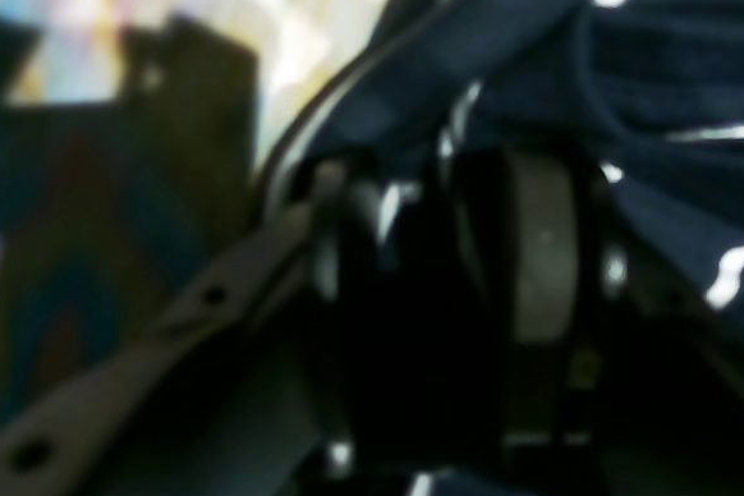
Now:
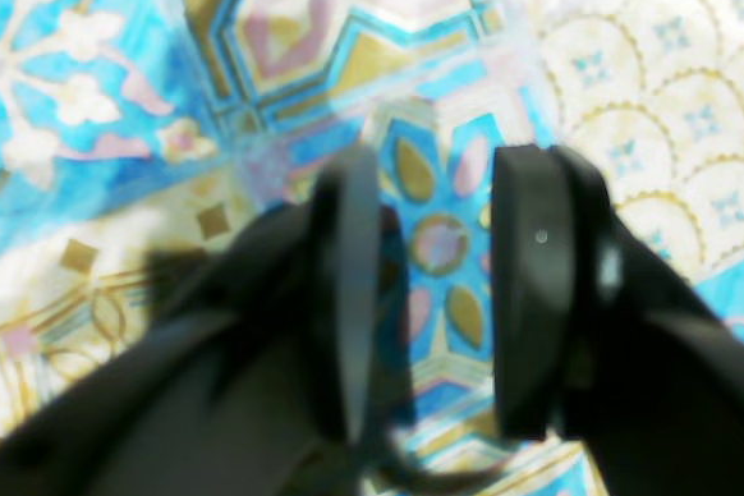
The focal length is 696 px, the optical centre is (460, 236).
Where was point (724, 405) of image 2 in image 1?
on the gripper
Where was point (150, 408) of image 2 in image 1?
on the gripper
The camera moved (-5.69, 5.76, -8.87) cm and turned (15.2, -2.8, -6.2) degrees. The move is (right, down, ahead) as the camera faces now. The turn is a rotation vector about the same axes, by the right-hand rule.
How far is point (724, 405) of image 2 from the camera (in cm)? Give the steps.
Match in image 1: it moves with the camera, so can't triangulate
Estimated depth ≈ 6.8 cm
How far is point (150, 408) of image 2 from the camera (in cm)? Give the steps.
Match in image 1: it moves with the camera, so can't triangulate
Estimated depth ≈ 6.7 cm
